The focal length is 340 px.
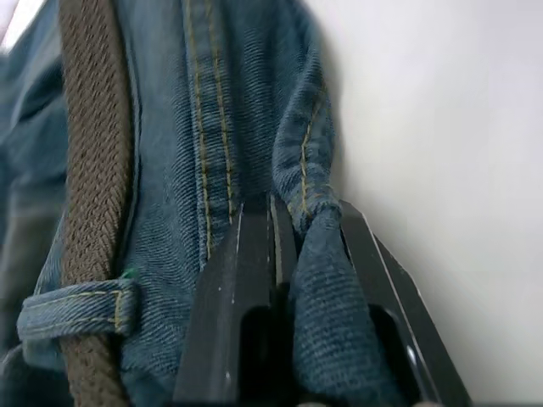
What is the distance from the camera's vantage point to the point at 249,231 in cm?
6.9

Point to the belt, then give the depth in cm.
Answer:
(94, 170), 11.7 cm

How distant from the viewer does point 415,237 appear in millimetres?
86

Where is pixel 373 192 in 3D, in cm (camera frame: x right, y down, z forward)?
(3.0, -0.2, 9.6)

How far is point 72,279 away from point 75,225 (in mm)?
21

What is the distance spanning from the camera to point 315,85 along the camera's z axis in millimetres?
99

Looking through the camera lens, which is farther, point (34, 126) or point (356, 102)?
point (34, 126)

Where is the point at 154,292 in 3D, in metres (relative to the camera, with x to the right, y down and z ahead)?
(-0.030, 0.024, 0.088)

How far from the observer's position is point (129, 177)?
11.2 cm

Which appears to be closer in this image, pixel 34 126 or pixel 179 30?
pixel 179 30

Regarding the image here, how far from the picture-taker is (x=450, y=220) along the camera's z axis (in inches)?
3.20

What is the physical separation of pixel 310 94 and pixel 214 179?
3.7 centimetres

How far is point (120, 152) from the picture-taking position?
116 millimetres

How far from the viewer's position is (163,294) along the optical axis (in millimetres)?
87

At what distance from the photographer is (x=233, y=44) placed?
4.15 inches

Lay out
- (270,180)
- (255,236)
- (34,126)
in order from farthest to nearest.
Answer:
1. (34,126)
2. (270,180)
3. (255,236)

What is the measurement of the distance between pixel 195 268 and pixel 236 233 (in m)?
0.022

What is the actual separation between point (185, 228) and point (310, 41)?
70 millimetres
